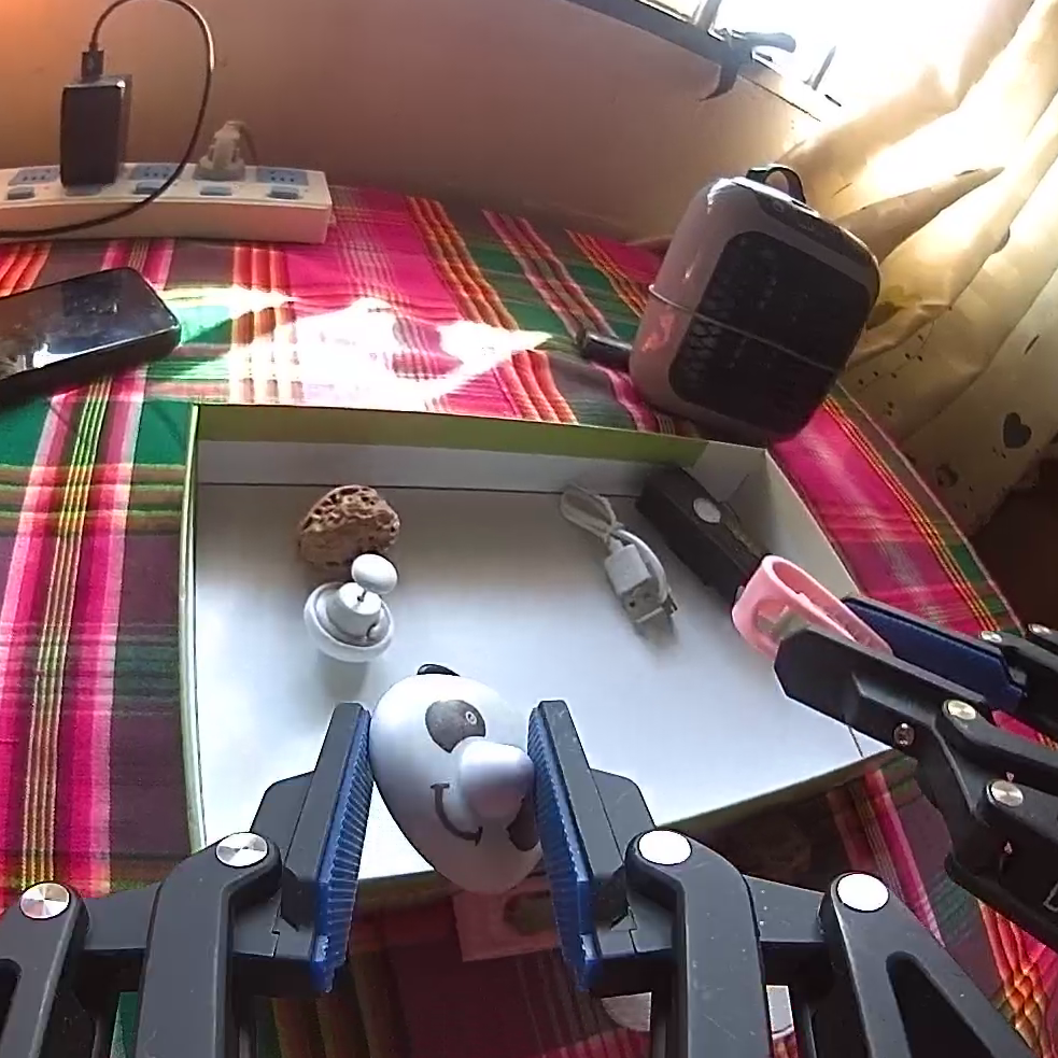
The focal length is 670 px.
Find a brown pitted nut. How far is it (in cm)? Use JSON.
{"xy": [349, 523], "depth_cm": 18.8}
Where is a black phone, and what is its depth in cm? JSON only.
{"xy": [44, 338], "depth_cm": 23.0}
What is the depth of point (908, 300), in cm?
52.4
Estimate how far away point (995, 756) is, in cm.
8.7
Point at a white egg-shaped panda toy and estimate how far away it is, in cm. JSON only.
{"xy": [450, 761], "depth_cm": 11.0}
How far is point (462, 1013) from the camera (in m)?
0.134
